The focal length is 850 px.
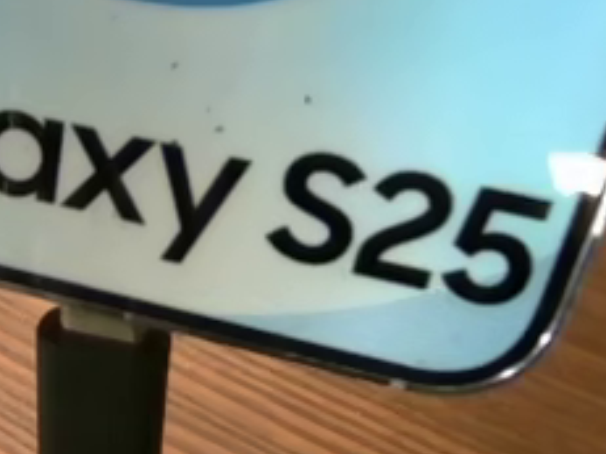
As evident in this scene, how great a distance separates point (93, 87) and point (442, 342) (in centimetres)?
3.3

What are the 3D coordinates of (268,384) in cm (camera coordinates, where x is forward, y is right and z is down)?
(34.3, -1.4, 6.3)

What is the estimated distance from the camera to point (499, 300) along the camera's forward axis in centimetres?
6.6

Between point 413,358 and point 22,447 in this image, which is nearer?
point 413,358

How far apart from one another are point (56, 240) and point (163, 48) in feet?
0.059

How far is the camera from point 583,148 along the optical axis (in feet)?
0.209

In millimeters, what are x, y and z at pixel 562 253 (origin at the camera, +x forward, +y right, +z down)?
(65, 18, 2)

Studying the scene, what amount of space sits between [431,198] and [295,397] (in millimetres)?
284

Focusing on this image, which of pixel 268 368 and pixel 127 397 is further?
pixel 268 368

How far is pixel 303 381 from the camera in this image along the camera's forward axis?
341 millimetres

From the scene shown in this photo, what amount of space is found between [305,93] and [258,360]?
290mm

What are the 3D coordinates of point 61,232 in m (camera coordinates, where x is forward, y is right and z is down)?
(0.067, -0.020, 0.000)

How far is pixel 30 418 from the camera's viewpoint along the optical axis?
1.202 feet

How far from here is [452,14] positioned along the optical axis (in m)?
0.062

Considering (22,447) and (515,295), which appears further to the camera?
(22,447)

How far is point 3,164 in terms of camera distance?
0.066 metres

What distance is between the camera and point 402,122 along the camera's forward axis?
0.210 feet

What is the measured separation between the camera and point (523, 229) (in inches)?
2.56

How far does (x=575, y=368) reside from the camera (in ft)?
1.046

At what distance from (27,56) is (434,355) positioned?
0.127 feet

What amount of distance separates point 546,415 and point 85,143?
28.1cm
